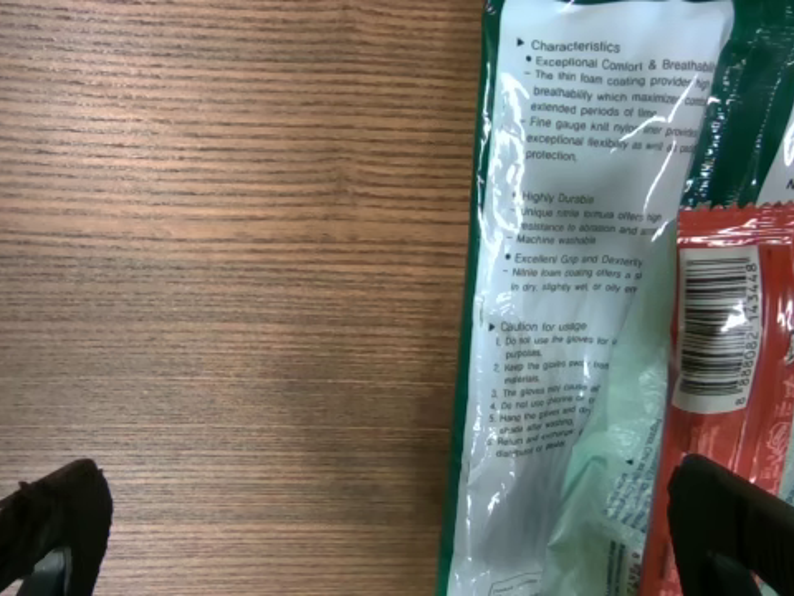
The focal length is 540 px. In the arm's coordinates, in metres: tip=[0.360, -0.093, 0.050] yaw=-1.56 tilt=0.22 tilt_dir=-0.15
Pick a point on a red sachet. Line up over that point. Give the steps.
Red sachet: at (746, 283)
Spot straight below the gripper: (379, 370)
Gap right in the picture ≈ 0.065 m
Gap up in the picture ≈ 0.035 m
Picture right, in the arm's axes = (cos(yaw), sin(yaw)) = (cos(-1.56), sin(-1.56)) = (0.011, -1.000)
Picture up, in the arm's axes = (-sin(yaw), cos(yaw)) = (1.000, 0.011)
Move = gap right × picture right + gap up × picture up = 0.065 × (0.011, -1.000) + 0.035 × (1.000, 0.011) = (0.036, -0.065) m
New position = tip + move = (0.360, -0.093) + (0.036, -0.065) = (0.396, -0.158) m
Distance to move = √(0.036² + (-0.065)²) = 0.074 m
Lined up before the move (within 0.02 m)? 0.074 ≥ 0.02, so no
